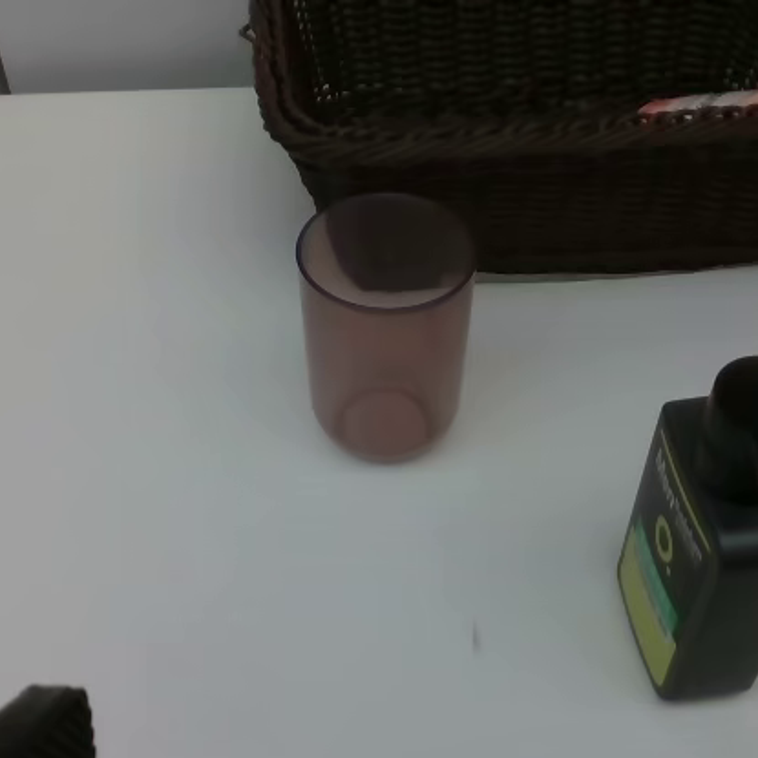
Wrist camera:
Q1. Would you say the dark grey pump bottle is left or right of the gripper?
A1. The lateral correction needed for the dark grey pump bottle is to the right.

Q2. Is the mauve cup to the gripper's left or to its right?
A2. To center on the mauve cup, the arm must translate left.

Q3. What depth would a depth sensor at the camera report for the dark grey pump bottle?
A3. In this image, the depth of the dark grey pump bottle is roughly 332 mm.

